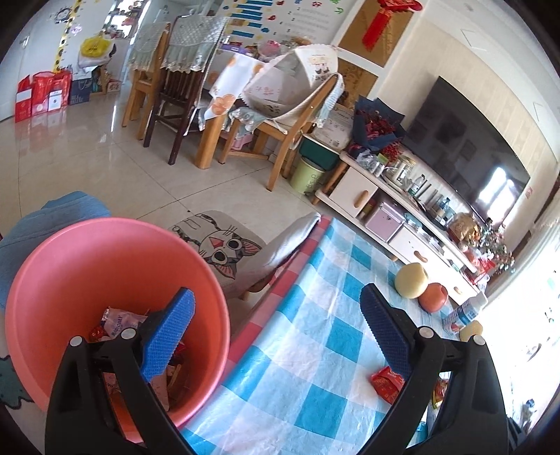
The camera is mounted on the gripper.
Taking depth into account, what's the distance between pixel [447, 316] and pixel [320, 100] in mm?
1203
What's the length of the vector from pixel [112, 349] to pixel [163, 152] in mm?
1540
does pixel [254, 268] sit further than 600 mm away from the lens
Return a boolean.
False
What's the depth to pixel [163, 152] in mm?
1282
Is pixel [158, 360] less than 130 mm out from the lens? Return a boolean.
True
